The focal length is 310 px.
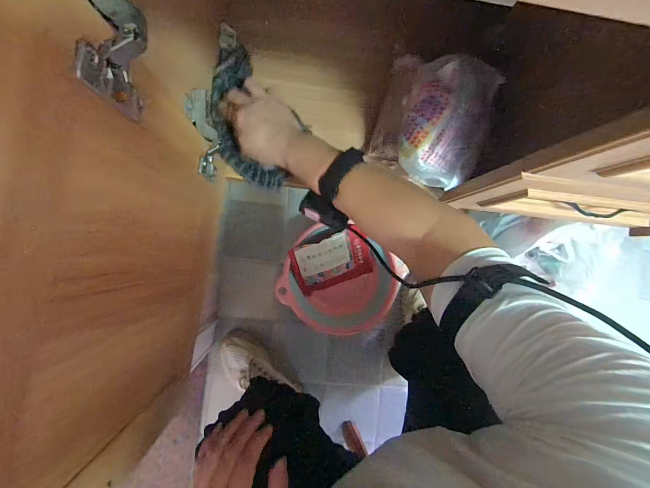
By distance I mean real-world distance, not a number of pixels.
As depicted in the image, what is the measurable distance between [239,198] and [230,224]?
0.069 metres

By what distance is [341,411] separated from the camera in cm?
79.9

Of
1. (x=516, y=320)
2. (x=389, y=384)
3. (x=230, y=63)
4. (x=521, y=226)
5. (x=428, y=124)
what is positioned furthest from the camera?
(x=389, y=384)

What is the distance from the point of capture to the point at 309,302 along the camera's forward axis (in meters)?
0.785

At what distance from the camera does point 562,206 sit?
0.457 meters

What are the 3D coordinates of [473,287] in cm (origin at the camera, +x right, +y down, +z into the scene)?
(12.5, 3.7, 25.8)

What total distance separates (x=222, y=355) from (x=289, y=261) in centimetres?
29.0

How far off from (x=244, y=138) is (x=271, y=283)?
0.451m

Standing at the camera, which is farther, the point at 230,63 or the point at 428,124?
the point at 230,63

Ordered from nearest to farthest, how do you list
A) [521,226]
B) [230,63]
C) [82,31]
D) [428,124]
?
[82,31] < [428,124] < [230,63] < [521,226]

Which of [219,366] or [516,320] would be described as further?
[219,366]

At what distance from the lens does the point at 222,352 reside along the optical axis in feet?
2.469

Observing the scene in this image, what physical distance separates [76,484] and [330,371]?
2.109 ft

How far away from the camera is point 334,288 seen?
2.608 feet

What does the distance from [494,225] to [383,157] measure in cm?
45.2

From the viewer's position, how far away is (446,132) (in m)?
0.396

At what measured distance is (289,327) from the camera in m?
0.789

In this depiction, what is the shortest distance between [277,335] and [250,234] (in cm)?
26.7

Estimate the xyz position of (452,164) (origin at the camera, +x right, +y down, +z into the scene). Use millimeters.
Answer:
(177, -110, 426)

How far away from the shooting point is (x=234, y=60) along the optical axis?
455 millimetres

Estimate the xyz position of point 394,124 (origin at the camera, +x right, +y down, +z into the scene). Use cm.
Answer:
(10.3, -17.8, 45.6)

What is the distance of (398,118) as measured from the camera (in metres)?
0.452
